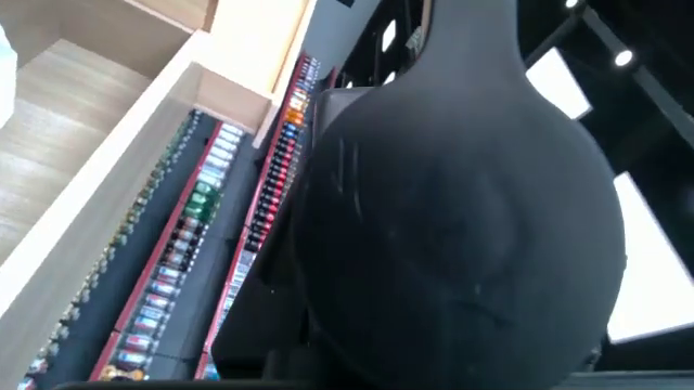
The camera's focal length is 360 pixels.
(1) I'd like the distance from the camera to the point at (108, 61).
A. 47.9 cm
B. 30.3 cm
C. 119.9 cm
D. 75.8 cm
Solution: D.
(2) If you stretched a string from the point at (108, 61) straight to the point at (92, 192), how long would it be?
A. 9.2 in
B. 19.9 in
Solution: B.
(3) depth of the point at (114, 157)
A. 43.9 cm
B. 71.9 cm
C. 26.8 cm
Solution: A.
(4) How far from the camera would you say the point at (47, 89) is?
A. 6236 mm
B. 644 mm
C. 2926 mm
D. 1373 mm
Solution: B.
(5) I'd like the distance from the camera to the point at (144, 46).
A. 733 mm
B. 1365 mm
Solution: A.
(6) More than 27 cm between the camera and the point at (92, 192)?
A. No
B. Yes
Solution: B.
